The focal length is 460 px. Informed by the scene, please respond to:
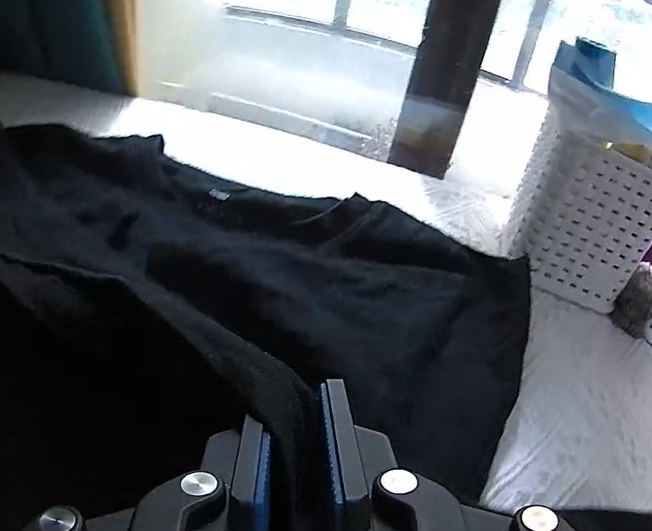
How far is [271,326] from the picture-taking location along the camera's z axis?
8.61 inches

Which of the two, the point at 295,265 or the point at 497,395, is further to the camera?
the point at 295,265

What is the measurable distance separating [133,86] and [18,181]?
241mm

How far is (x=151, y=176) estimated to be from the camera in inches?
12.06

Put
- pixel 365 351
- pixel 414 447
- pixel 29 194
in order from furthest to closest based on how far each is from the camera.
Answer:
pixel 29 194
pixel 365 351
pixel 414 447

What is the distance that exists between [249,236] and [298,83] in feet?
0.95

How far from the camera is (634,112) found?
214 millimetres

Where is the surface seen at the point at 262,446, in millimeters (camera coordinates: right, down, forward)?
(-13, 39, 93)

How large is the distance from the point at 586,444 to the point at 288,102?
461 millimetres

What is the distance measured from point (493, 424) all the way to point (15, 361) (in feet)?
0.77

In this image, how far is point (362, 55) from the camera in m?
0.45

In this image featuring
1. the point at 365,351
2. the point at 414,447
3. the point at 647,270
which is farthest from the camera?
the point at 647,270

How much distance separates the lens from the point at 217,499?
0.07 m

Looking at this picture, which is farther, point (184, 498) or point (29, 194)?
point (29, 194)

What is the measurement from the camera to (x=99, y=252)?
0.24m

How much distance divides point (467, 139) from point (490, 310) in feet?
0.87

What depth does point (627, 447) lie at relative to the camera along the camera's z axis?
213 mm

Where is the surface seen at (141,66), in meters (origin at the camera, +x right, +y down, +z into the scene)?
(-0.205, -0.228, 0.450)

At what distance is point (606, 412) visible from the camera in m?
0.23

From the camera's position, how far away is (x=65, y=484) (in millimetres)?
146

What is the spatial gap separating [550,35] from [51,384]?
0.49m

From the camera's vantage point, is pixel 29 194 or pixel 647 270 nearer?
pixel 29 194

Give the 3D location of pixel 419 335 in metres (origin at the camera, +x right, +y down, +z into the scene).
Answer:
(0.050, 0.037, 0.237)
